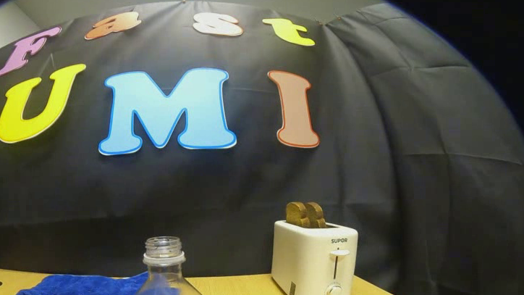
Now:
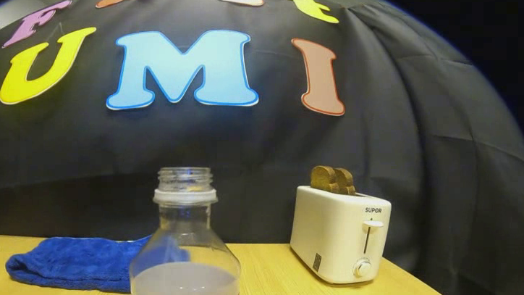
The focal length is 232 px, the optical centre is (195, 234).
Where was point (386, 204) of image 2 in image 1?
[353, 232]
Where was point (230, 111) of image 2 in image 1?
[211, 154]
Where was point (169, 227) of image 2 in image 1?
[155, 280]
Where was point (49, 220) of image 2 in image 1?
[49, 257]
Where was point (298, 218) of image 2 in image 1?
[276, 250]
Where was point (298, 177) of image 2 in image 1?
[276, 211]
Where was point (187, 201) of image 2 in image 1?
[165, 263]
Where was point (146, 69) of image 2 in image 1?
[133, 113]
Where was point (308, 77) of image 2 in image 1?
[283, 112]
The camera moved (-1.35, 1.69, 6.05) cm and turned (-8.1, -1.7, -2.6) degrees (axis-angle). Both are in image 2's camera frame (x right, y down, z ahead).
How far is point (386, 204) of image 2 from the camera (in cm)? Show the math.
Same point in image 1: (353, 232)
Lens distortion: too large to triangulate
Estimated depth ≈ 27.9 cm
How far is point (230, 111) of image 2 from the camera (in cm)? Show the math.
Same point in image 1: (211, 154)
Lens distortion: too large to triangulate
Estimated depth ≈ 48.8 cm
